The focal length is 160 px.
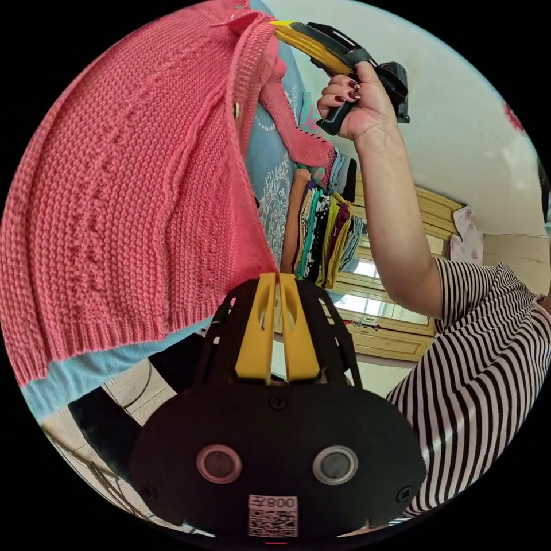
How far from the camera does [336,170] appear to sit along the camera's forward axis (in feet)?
3.173

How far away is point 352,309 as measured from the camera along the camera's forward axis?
1.794m

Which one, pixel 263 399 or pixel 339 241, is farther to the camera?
pixel 339 241

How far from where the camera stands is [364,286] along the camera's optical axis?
169.2 centimetres

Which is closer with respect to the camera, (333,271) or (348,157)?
(333,271)

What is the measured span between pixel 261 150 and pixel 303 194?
326 millimetres

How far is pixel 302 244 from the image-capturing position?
0.679 meters

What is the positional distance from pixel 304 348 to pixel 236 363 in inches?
1.27

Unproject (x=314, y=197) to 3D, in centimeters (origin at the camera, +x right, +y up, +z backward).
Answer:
(15.4, 35.5, -62.7)

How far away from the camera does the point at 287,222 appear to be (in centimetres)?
66.3

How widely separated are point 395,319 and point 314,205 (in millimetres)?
1847

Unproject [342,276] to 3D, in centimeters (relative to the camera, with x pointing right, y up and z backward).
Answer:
(71.6, 4.6, -172.0)

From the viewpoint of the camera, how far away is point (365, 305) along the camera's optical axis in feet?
5.722

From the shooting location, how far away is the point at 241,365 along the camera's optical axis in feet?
0.212

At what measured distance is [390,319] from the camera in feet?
5.526

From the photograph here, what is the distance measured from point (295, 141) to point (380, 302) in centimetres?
184.3

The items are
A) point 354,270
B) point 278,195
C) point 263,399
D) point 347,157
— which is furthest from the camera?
point 354,270

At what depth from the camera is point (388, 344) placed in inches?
68.14

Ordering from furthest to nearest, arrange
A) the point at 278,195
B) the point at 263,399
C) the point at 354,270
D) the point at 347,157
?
the point at 354,270 > the point at 347,157 > the point at 278,195 > the point at 263,399

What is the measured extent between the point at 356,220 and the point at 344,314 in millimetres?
1162

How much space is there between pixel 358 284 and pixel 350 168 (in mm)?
1202

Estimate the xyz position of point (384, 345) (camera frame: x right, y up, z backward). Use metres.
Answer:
(1.395, -0.845, -1.743)
